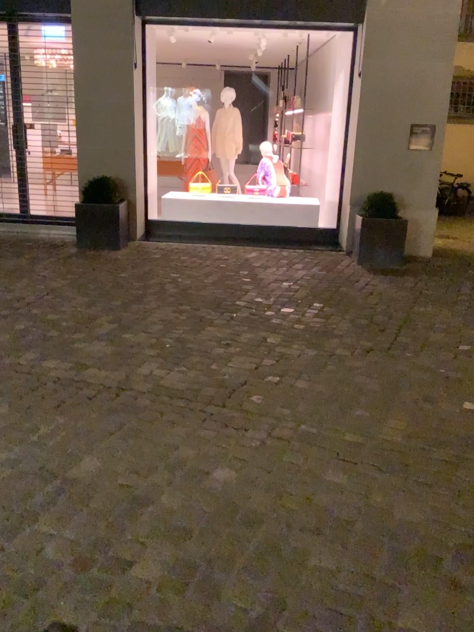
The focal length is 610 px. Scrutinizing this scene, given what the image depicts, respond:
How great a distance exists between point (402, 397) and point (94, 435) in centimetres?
166

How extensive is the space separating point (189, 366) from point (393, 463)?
148 centimetres

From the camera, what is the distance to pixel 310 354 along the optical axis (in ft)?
13.0

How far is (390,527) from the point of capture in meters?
2.24

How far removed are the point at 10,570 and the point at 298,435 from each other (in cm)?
143

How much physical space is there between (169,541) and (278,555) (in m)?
0.38

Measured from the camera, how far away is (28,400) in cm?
318

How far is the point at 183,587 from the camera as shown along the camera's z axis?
1.89m

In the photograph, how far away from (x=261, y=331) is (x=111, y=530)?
239cm

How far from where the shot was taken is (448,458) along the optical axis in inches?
108

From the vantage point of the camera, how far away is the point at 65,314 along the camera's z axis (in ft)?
15.2

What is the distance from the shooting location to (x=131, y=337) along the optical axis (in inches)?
165

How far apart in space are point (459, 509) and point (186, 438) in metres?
1.22

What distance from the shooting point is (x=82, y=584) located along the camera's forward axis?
189 cm

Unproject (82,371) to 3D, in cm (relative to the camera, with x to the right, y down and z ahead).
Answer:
(-90, 33, 359)

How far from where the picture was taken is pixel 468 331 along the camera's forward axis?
442 cm

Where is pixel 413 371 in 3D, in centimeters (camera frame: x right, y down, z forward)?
(108, 34, 372)

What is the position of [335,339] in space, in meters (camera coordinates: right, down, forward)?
(0.69, 0.17, 4.23)
